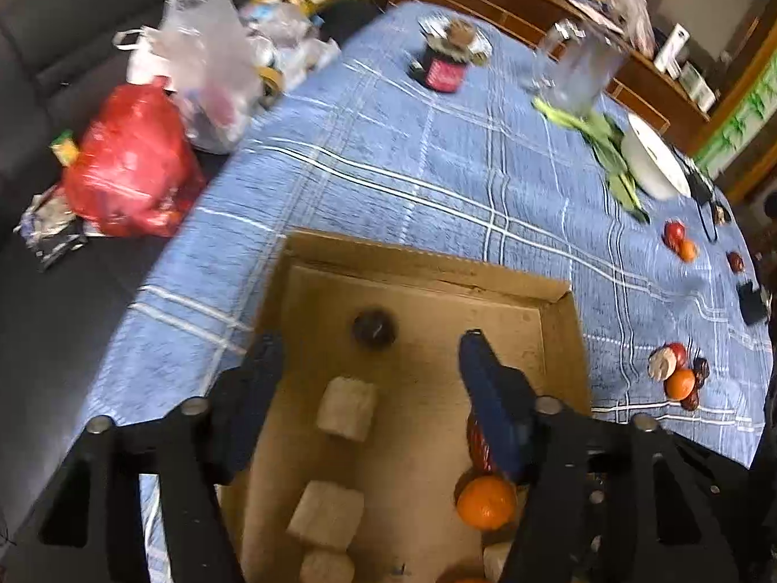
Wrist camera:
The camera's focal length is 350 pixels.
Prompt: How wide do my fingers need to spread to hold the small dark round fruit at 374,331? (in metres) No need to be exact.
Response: 0.03

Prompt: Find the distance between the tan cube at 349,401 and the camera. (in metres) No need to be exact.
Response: 0.16

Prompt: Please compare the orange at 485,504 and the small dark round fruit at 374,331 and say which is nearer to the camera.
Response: orange

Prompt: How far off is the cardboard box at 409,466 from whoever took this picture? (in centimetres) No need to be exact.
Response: 17

